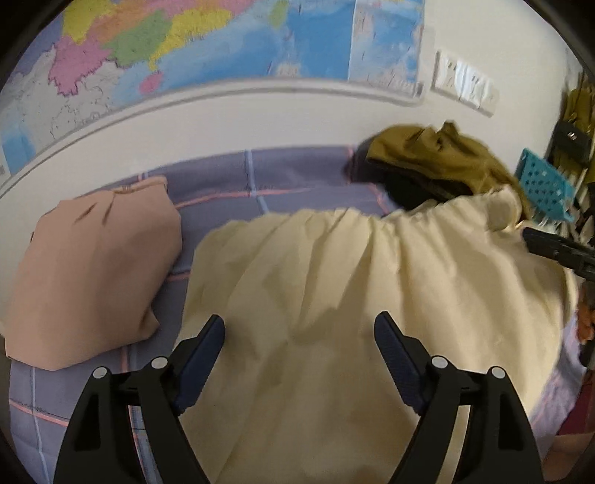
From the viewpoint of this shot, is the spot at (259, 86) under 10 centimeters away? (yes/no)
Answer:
no
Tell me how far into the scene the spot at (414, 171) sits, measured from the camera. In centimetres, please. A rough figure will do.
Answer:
27 centimeters
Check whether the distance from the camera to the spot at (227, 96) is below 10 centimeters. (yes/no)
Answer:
no
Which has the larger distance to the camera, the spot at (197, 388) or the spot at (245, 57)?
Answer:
the spot at (245, 57)
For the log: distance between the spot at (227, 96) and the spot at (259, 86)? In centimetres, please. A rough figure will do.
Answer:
5 centimeters
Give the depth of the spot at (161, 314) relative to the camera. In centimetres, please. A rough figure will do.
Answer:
18 centimeters
